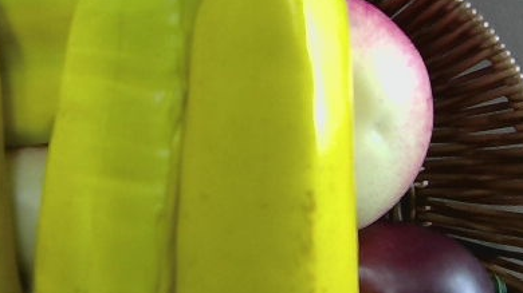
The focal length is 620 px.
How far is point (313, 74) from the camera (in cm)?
13.2
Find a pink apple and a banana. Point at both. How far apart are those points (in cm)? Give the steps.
Pink apple: pixel (392, 99), depth ≈ 17.2 cm
Banana: pixel (267, 252), depth ≈ 12.8 cm
Offset in the image plane ≈ 4.7 cm
Depth offset = 17.2 − 12.8 = 4.4 cm
Distance = √(offset in the image plane² + depth offset²) = √(4.7² + 4.4²) = 6.4 cm
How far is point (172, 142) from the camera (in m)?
0.144
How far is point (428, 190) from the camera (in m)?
0.239
